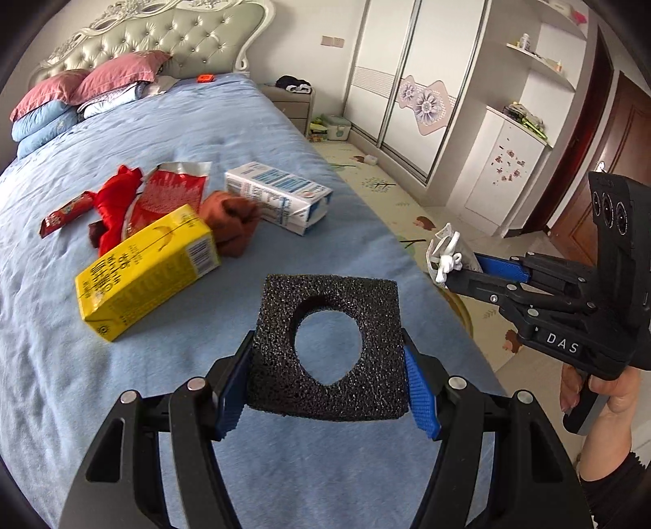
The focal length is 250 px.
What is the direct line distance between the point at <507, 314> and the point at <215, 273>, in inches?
8.5 in

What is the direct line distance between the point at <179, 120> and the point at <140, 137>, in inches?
5.0 in

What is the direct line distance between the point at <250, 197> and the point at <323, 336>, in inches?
6.4 in

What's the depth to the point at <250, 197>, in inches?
9.7 in

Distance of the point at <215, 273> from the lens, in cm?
19.8 cm

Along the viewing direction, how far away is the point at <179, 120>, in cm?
49.1 cm

